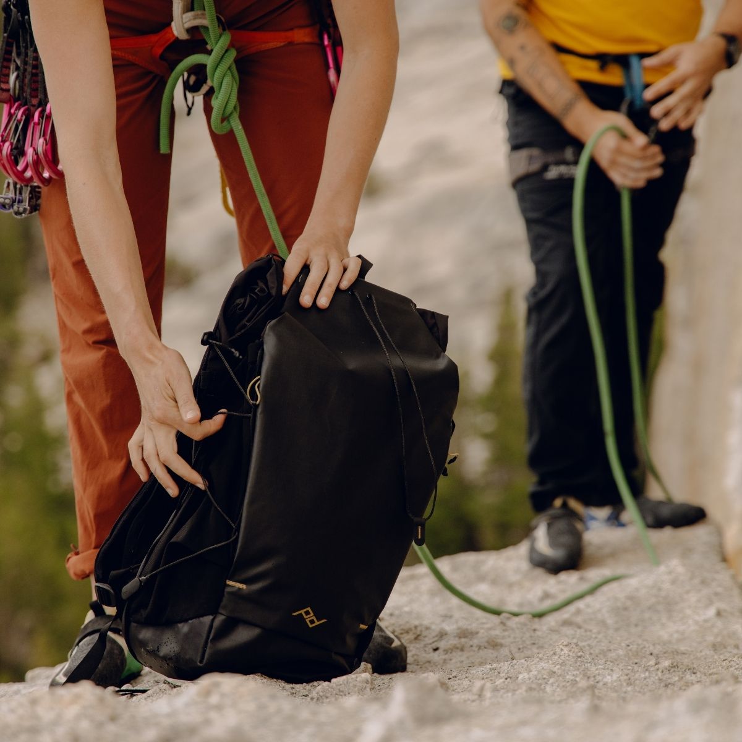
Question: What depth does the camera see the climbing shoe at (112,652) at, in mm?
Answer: Close to 1932 mm.

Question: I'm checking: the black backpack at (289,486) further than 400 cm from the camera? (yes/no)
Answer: no

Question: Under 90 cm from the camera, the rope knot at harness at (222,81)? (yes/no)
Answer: no

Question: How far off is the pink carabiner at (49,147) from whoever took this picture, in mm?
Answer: It's about 1903 mm away.

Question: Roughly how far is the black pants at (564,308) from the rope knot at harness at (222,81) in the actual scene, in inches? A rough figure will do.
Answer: The distance is about 38 in.

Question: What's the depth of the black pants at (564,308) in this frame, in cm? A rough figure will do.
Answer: Around 263 cm.

